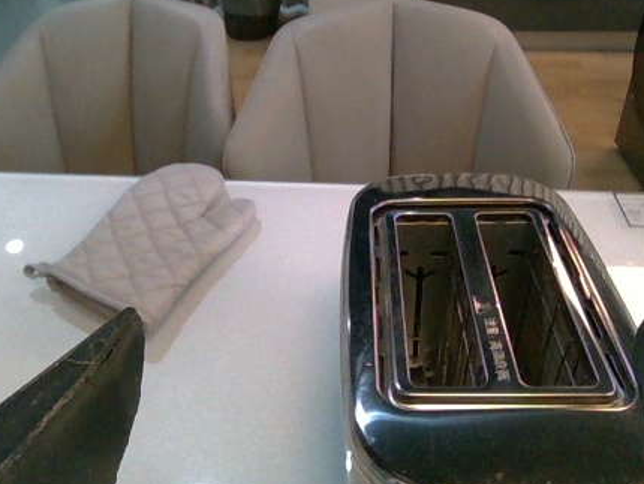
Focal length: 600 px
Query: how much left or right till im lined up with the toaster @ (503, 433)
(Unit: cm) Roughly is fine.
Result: 6 to the right
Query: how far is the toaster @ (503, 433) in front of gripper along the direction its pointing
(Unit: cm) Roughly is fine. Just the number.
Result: 10
